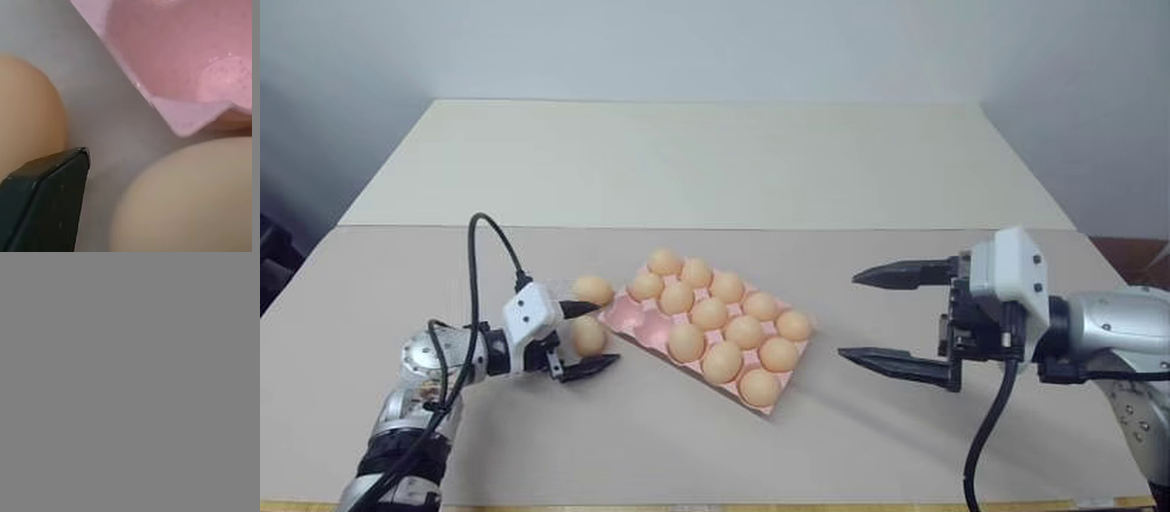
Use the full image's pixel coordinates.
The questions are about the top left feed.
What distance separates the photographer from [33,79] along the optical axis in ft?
0.347

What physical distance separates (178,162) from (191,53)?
0.038 metres

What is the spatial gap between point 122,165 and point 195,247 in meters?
0.047

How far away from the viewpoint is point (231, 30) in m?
0.108

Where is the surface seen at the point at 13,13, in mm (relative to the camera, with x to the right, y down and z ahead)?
(-38, -39, 164)

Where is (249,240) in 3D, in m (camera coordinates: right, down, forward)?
(0.018, 0.017, 0.066)

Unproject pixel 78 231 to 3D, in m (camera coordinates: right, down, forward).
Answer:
(-0.010, 0.024, 0.105)

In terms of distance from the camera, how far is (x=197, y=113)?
0.082 metres

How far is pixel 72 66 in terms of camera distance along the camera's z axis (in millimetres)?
138

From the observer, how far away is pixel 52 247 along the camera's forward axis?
0.268ft

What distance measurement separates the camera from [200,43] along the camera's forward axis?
109mm

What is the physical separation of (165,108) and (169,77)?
2.4 cm

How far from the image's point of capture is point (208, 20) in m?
0.108

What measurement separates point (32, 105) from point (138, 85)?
23 mm

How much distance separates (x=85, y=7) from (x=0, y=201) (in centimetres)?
5.0

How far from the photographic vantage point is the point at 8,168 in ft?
0.311

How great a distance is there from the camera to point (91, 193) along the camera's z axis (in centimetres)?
11.0
